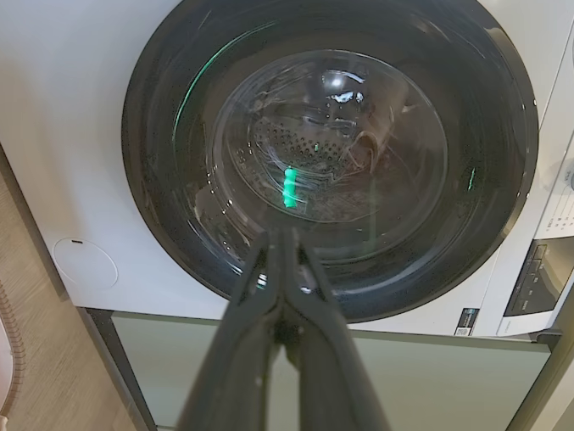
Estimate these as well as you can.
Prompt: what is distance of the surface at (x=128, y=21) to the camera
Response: about 17 in

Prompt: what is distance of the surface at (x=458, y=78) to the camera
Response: about 16 in

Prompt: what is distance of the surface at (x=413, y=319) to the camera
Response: about 26 in

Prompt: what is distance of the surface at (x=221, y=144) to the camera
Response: about 20 in

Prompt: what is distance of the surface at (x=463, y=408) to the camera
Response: about 32 in

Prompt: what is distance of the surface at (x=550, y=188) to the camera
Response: about 19 in

